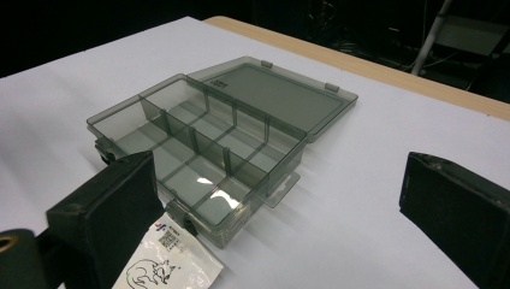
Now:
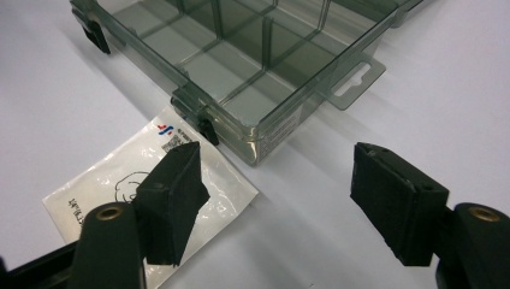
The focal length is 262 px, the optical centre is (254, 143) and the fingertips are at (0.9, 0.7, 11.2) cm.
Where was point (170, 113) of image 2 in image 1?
[163, 215]
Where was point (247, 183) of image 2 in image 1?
[216, 261]
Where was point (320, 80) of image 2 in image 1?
[259, 188]
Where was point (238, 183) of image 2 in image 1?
[211, 261]
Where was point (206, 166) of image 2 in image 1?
[189, 251]
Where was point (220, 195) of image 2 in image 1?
[199, 271]
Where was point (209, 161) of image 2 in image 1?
[191, 248]
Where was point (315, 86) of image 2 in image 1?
[256, 193]
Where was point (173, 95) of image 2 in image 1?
[167, 206]
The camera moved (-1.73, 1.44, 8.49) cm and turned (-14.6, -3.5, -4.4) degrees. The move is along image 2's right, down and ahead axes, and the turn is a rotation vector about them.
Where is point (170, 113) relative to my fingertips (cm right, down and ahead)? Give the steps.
In image 1: (163, 215)
Lens distortion: small
Without the rotation = (163, 215) rotated by (14.6, 3.5, 4.4) degrees = (181, 140)
Disparity in y = 140 - 113 = 27 px
Pixels from centre = 140 - 143 = -3 px
Depth = (focal length * move down - pixels from centre * move ahead) / disparity = (262 * 1.44 - (-3) * 8.49) / 27 = (377.28 - (-25.47)) / 27 = 402.75 / 27 = 14.9 cm
Right of the camera = (x - centre x) * depth / focal length = (170 - 254) * 14.9 / 262 = -4.8 cm
Down from the camera = (y - centre y) * depth / focal length = (113 - 143) * 14.9 / 262 = -1.7 cm
Offset = (right, down, depth) - fingertips = (-4.8, -1.7, 14.9) - (0.9, 0.7, 11.2) = (-5.7, -2.4, 3.7) cm
Between the fingers? no
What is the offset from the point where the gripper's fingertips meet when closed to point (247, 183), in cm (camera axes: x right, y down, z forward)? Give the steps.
In image 1: (216, 261)
Lens distortion: small
Without the rotation = (216, 261) rotated by (14.6, 3.5, 4.4) degrees = (229, 185)
Disparity in x = 229 - 247 = -18 px
Pixels from centre = 229 - 254 = -25 px
Depth = (focal length * move right - pixels from centre * move ahead) / disparity = (262 * (-1.73) - (-25) * 8.49) / (-18) = (-453.26 - (-212.25)) / (-18) = -241.01 / (-18) = 13.4 cm
Right of the camera = (x - centre x) * depth / focal length = (247 - 254) * 13.4 / 262 = -0.4 cm
Down from the camera = (y - centre y) * depth / focal length = (183 - 143) * 13.4 / 262 = 2.0 cm
Offset = (right, down, depth) - fingertips = (-0.4, 2.0, 13.4) - (0.9, 0.7, 11.2) = (-1.3, 1.3, 2.2) cm
Between the fingers? no
